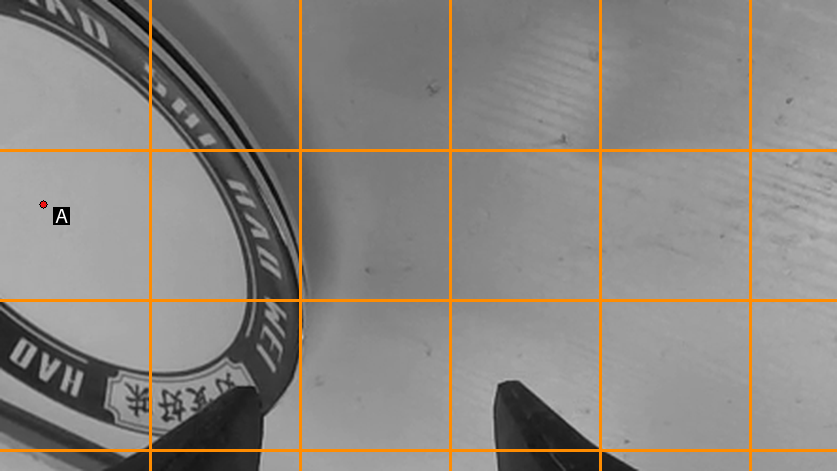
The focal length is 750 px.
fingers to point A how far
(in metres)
Roughly 0.154 m.
